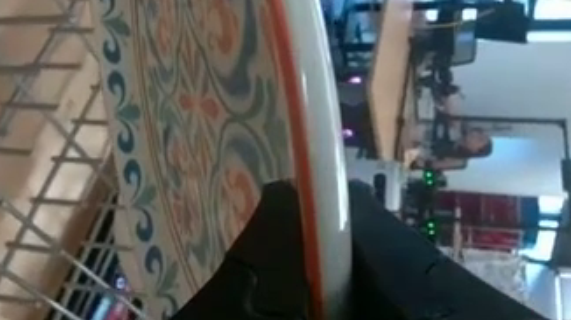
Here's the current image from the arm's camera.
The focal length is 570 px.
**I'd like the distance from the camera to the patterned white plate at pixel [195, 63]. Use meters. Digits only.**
0.149

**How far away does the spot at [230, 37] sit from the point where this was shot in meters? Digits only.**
0.130

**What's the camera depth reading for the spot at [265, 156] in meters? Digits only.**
0.129

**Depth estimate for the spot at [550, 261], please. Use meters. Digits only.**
5.008

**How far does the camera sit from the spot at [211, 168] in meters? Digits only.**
0.154

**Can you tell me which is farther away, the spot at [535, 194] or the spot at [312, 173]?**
spot at [535, 194]

